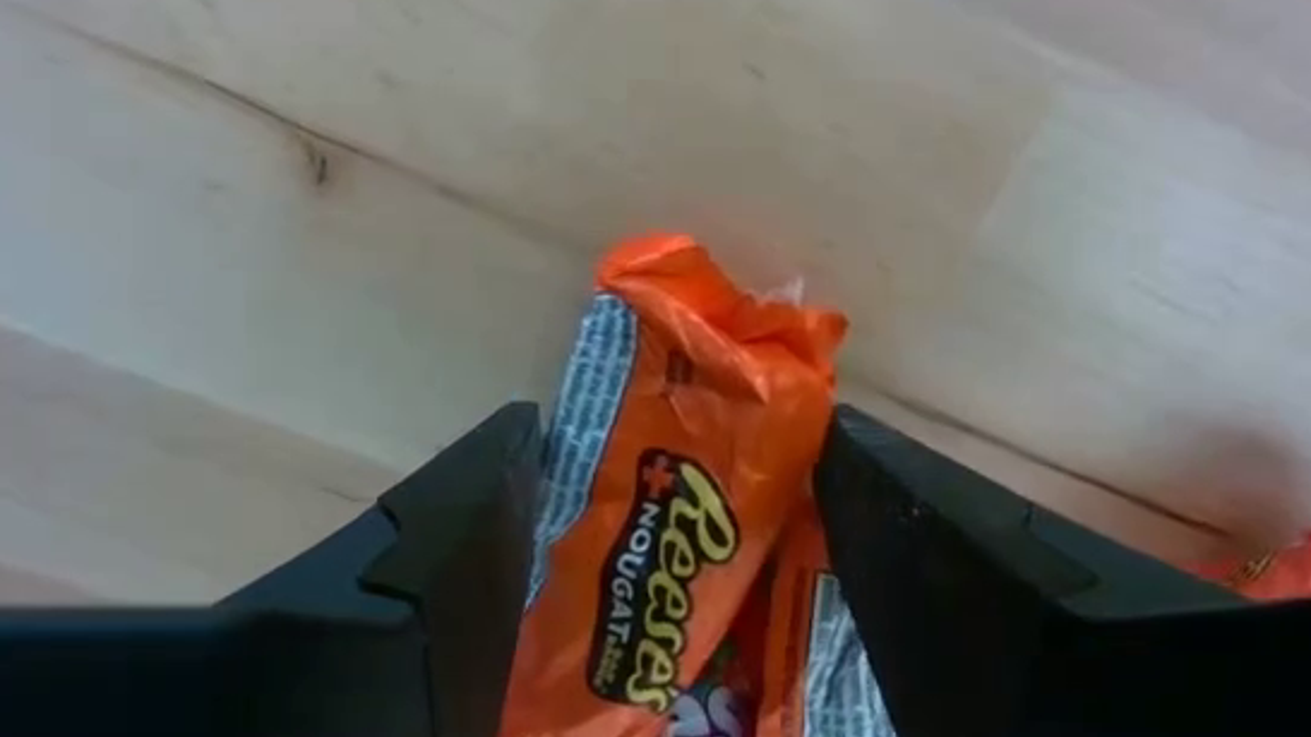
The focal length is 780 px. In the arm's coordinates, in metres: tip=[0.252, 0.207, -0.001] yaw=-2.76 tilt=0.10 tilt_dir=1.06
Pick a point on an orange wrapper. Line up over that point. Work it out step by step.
Orange wrapper: pixel (699, 382)
Going straight down, the gripper lands at: (697, 446)
Offset right in the picture ≈ 0.000 m
Offset up in the picture ≈ 0.015 m
Picture right, in the arm's axes = (cos(yaw), sin(yaw)) = (cos(-2.76), sin(-2.76)) = (-0.928, -0.372)
Picture up, in the arm's axes = (-sin(yaw), cos(yaw)) = (0.372, -0.928)
Move = offset right × picture right + offset up × picture up = 0.000 × (-0.928, -0.372) + 0.015 × (0.372, -0.928) = (0.006, -0.014) m
Target = tip + move = (0.252, 0.207) + (0.006, -0.014) = (0.258, 0.193) m
Distance to move = √(0.006² + (-0.014)²) = 0.015 m
Already lined up (within 0.02 m)? 0.015 < 0.02, so yes
